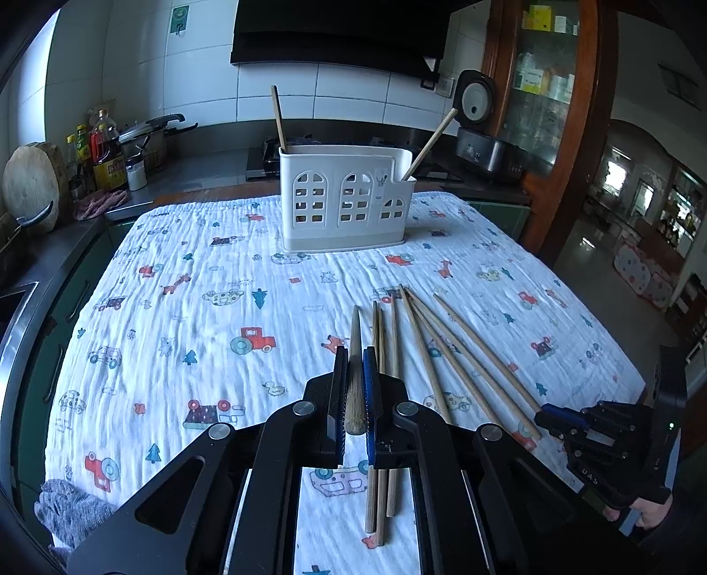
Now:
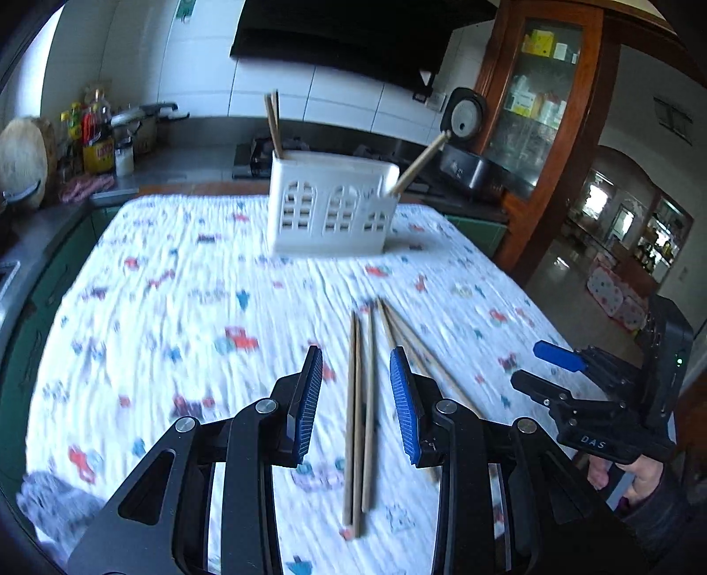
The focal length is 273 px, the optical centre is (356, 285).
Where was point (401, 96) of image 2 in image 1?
[408, 85]
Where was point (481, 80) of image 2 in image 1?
[487, 61]
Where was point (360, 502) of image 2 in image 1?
[385, 507]
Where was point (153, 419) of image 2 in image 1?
[168, 425]
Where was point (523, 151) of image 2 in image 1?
[538, 130]
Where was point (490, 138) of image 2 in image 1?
[503, 119]
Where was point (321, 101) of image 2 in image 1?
[329, 97]
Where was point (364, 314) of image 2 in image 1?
[387, 304]
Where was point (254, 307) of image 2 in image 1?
[270, 305]
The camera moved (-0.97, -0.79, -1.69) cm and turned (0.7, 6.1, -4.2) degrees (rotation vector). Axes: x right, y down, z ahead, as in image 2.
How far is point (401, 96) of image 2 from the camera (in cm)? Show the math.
Match in image 1: (408, 85)
Lens distortion: too large to triangulate
Depth: about 105.3 cm
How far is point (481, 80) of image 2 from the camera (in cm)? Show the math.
Match in image 1: (487, 61)
Lens distortion: too large to triangulate
Depth: about 103.9 cm
